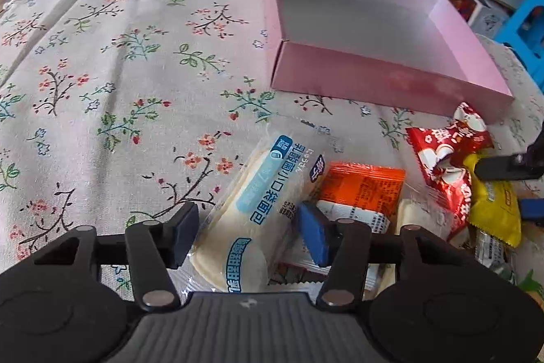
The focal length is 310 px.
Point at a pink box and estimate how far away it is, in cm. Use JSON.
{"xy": [353, 30], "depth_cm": 28.7}
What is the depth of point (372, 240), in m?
0.091
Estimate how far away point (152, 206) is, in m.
0.163
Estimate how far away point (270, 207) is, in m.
0.138
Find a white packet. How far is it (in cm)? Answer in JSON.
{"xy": [244, 235], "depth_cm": 13.0}
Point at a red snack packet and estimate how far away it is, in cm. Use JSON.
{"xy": [442, 150], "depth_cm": 18.9}
